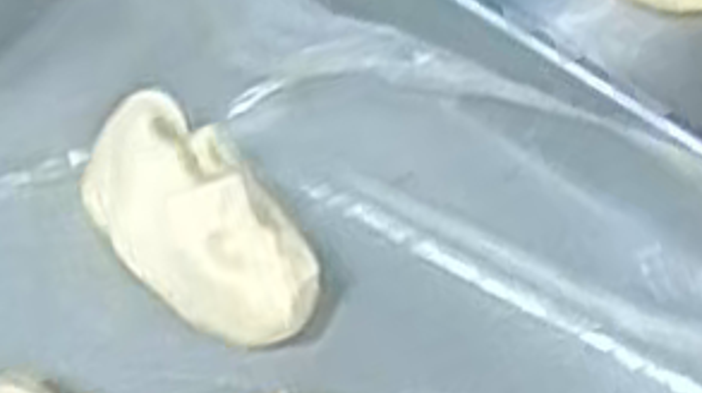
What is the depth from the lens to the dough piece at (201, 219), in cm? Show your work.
Edge pixels: (102, 125), (297, 338)
Real size across the line of sight ≈ 9.2 cm
Size in the image = √((297 - 102)² + (338 - 125)²) = 289 px
Focal length ≈ 1660 px
Depth = focal length × real size / size in the image = 1660 × 9.2 / 289 = 52.8 cm
